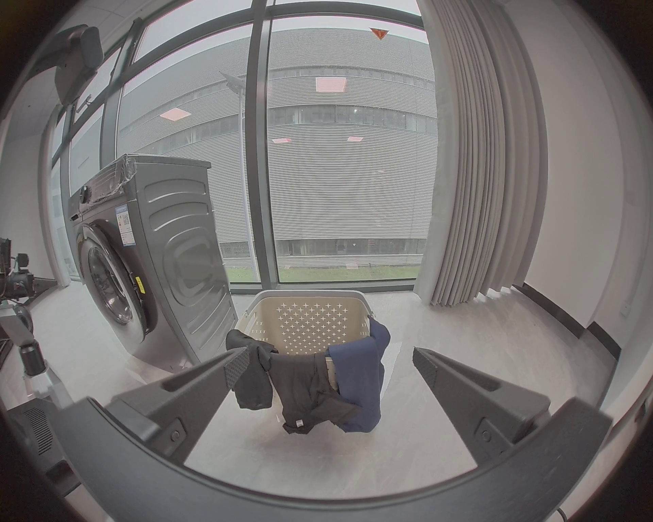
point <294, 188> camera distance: 101.1 cm.
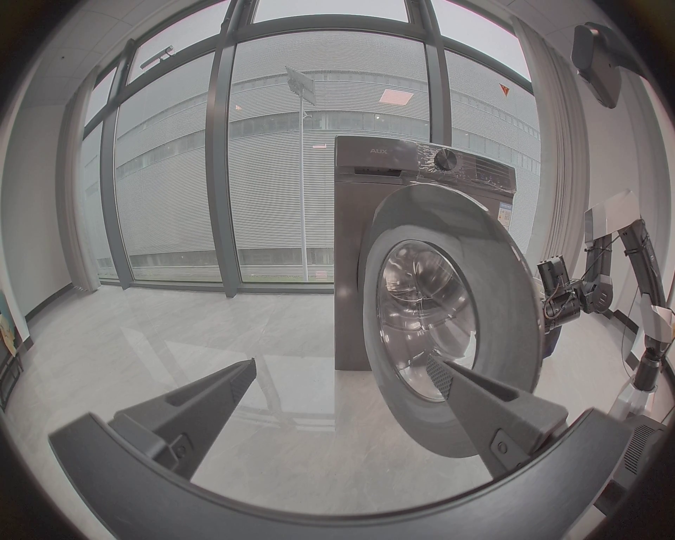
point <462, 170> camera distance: 40.0 cm.
